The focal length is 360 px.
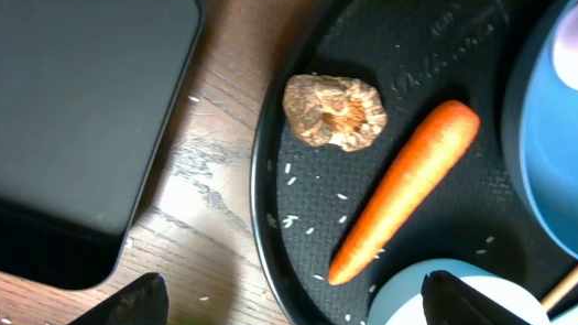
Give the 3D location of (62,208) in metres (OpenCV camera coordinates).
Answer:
(-0.144, 0.029, 0.228)

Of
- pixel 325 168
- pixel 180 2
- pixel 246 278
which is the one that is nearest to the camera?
pixel 180 2

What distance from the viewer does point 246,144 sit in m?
0.227

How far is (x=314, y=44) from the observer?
20.7cm

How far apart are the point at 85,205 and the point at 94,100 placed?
0.067 m

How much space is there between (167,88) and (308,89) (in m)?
0.086

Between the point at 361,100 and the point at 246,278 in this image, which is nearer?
the point at 361,100

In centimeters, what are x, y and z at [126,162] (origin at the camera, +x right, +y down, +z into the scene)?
(-10.1, 0.0, 22.3)

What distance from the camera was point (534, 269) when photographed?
0.859 feet

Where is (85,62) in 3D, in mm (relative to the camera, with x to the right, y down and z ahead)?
(-117, -58, 207)

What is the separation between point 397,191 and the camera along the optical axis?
0.693ft

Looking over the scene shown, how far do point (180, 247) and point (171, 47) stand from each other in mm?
128

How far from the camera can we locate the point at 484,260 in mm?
257

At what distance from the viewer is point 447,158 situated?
203 millimetres

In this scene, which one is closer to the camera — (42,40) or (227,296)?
(42,40)

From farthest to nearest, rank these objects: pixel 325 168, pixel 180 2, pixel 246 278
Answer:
1. pixel 246 278
2. pixel 325 168
3. pixel 180 2

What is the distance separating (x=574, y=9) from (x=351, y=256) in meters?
0.197

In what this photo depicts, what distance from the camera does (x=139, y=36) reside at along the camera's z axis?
20.5 centimetres

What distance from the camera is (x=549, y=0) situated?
0.213 meters

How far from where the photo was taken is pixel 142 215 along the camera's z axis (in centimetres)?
23.4

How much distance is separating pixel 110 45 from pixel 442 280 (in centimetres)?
20.7

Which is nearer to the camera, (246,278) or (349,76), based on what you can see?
(349,76)

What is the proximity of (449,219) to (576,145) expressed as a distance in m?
0.099
